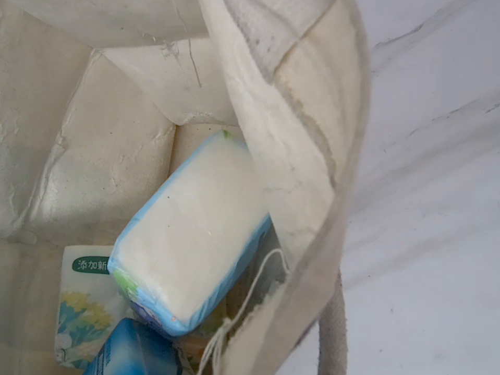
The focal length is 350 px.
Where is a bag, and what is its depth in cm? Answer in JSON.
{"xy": [28, 55], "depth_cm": 19.9}
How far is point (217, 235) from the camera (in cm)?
17.4
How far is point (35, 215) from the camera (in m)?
0.242
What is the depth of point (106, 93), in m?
0.252
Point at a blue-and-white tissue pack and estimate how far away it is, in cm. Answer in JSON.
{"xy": [185, 246], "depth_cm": 17.1}
